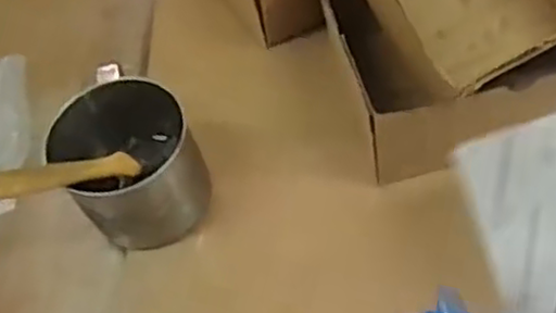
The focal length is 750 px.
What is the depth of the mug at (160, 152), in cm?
52.6
